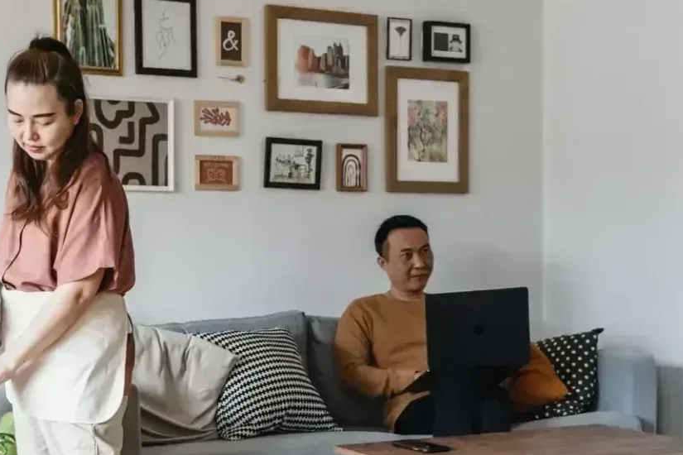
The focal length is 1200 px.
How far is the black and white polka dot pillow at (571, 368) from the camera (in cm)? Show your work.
Endpoints: (565, 334), (565, 416)
Actual size ~ 27.6 cm
Size in pixels = 416 - 334 = 82 px
Depth = focal length * actual size / size in pixels = 1200 * 27.6 / 82 = 403.9 cm
